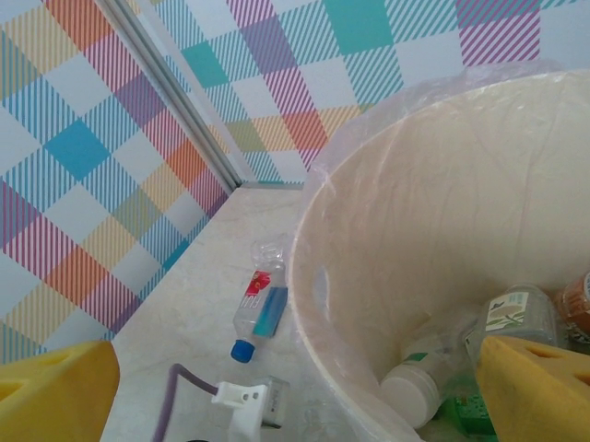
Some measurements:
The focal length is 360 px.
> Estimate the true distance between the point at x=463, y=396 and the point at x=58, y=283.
~69.9 cm
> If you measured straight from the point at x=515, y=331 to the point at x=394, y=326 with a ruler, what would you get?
Around 11.6 cm, point to point.
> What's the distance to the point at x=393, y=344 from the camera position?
It's 34.2 cm away.
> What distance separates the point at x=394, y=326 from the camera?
Maybe 35.0 cm.
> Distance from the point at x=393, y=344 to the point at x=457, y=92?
About 22.8 cm.
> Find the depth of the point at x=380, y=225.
It's roughly 31.0 cm from the lens.
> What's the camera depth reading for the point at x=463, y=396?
Depth: 33.5 cm.
